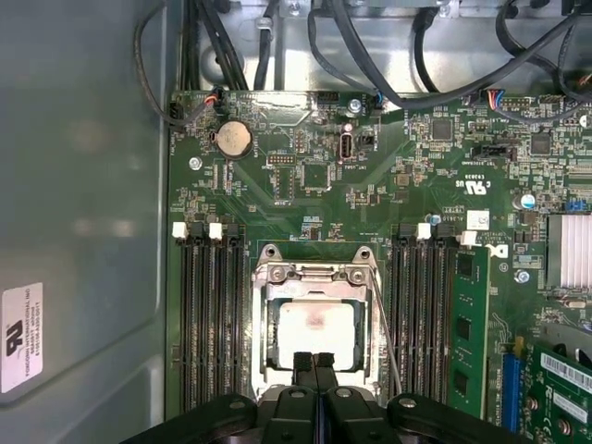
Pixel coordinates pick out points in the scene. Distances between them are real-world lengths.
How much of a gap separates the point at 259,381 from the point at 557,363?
0.15m

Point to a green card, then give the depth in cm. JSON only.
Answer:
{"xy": [470, 333], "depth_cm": 19.2}

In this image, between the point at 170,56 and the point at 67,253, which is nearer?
the point at 67,253

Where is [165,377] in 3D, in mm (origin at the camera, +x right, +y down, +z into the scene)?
(-78, 92, 222)

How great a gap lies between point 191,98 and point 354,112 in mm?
99

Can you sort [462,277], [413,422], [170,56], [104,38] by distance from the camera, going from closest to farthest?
[413,422]
[104,38]
[462,277]
[170,56]

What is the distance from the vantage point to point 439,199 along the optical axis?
0.22 metres

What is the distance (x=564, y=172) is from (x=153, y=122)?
239 mm

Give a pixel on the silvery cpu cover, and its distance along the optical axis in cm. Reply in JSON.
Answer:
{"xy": [310, 277], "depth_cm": 21.3}

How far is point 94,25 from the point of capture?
0.481ft

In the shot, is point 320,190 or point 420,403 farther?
point 320,190

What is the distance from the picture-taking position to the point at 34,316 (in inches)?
4.60

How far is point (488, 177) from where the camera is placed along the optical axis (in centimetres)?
21.5

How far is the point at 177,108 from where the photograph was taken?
0.698ft

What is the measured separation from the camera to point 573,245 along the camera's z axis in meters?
0.20

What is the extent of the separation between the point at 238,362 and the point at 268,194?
101 mm

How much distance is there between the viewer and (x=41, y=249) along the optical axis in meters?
0.12

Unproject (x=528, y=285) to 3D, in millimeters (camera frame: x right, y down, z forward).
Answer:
(138, 35, 214)

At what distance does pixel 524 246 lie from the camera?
8.44 inches
